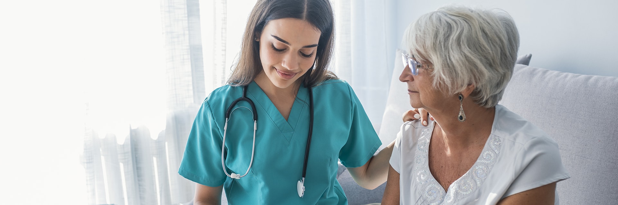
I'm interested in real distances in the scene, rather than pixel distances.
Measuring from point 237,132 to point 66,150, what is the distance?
108 centimetres

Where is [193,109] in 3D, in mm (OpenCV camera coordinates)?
(-575, 36, 2109)

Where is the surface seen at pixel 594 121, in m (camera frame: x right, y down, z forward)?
(0.82, 0.06, 1.22)

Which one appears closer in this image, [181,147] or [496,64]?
[496,64]

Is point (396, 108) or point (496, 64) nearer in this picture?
point (496, 64)

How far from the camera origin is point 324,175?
1.26 metres

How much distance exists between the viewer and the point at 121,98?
1.94 metres

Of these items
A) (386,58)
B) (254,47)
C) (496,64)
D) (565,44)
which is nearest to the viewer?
(496,64)

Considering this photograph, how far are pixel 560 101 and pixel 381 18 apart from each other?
4.56 ft

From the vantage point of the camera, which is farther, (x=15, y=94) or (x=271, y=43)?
(x=15, y=94)

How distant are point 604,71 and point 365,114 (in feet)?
2.82

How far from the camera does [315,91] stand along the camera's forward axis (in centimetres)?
131

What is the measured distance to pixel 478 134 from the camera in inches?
42.4

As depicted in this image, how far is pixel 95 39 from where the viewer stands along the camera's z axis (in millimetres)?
1839

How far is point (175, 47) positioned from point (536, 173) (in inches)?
61.9

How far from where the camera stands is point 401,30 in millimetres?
2602

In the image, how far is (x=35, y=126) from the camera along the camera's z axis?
1.80 meters

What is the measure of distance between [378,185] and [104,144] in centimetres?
126

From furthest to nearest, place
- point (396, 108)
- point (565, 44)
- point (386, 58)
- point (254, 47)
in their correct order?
point (386, 58), point (396, 108), point (565, 44), point (254, 47)

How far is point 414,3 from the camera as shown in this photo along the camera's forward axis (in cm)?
241

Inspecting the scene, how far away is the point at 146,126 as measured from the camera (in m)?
2.01

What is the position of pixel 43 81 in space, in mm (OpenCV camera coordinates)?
(-1113, -87, 1783)

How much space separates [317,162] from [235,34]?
45.3 inches
